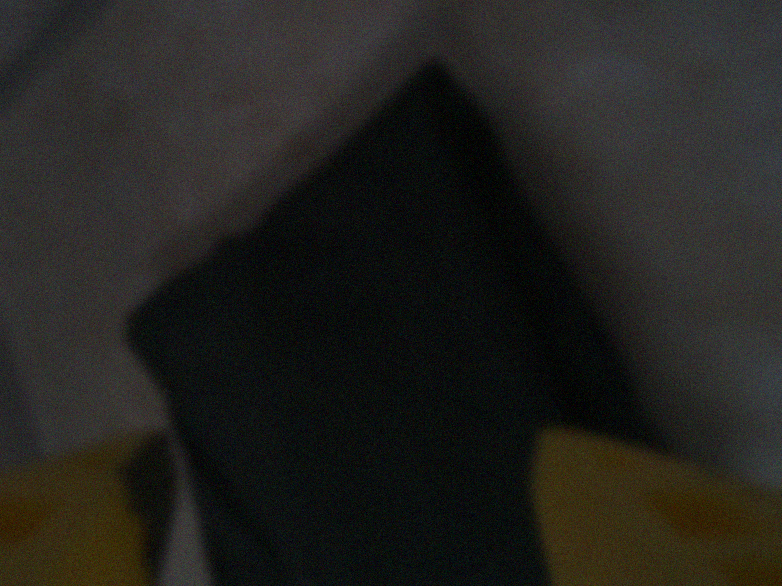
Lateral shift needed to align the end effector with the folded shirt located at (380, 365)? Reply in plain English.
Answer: I'd say 1.0 centimeters to the right.
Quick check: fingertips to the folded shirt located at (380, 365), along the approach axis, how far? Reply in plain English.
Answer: 9.6 centimeters or so.
